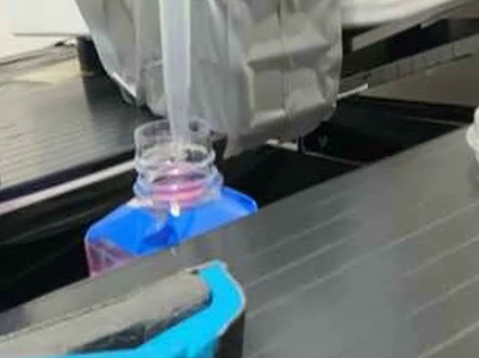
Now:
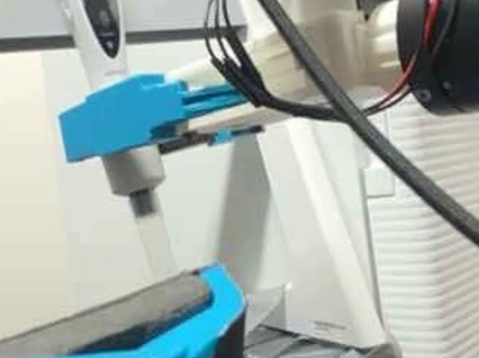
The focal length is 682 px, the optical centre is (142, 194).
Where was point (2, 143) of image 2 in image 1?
out of view
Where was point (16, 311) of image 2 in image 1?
out of view
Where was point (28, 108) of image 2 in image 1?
out of view
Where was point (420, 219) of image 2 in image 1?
out of view
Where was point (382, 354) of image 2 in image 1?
out of view
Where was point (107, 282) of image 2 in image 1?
out of view
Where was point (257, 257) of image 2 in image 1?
out of view
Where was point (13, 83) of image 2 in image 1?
out of view
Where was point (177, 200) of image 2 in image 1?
out of view
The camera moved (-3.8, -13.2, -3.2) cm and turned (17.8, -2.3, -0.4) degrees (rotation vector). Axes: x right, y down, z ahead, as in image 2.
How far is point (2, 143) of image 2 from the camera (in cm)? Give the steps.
Match in image 1: out of view, so can't triangulate
Depth by eye ≈ 71.4 cm
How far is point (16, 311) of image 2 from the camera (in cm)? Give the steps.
Match in image 1: out of view, so can't triangulate
Depth by eye ≈ 71.9 cm
